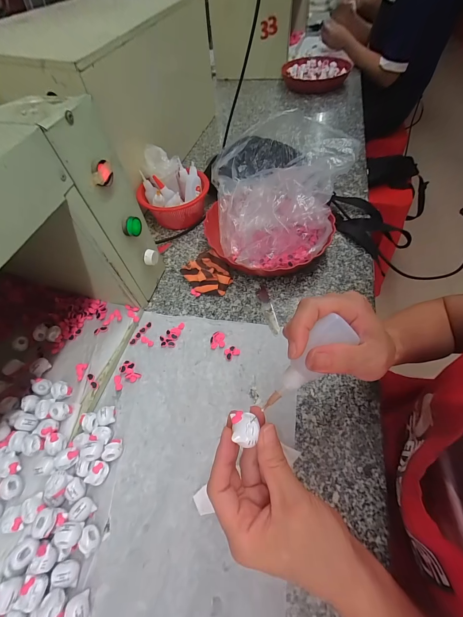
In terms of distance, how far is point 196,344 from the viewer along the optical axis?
0.425m

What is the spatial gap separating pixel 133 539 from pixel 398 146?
5.621 feet

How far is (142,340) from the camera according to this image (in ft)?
1.421

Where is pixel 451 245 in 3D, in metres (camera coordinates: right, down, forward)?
(0.925, -0.266, 1.092)

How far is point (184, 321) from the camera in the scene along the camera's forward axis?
447 millimetres

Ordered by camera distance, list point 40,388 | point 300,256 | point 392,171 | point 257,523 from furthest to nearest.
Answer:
point 392,171 → point 300,256 → point 40,388 → point 257,523

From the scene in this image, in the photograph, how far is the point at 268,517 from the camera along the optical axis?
0.178 metres

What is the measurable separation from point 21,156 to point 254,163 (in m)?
0.460

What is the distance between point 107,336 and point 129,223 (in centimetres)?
18.3

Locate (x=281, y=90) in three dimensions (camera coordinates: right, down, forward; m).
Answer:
(0.191, -0.828, 0.985)

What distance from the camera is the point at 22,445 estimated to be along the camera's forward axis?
0.330m

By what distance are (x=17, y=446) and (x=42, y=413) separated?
1.70 inches

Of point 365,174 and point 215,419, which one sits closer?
point 215,419

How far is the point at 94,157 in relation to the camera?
0.303 metres

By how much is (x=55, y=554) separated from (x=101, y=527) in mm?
45

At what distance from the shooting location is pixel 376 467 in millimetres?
316

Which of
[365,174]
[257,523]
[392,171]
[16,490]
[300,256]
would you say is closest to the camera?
[257,523]

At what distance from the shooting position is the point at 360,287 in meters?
0.463

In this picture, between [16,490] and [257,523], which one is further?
[16,490]

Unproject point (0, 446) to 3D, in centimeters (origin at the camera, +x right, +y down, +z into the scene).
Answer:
(-29.2, 17.5, 32.8)

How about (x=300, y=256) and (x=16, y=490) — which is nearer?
(x=16, y=490)

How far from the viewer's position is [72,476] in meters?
0.315

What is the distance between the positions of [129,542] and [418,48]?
162.0 centimetres
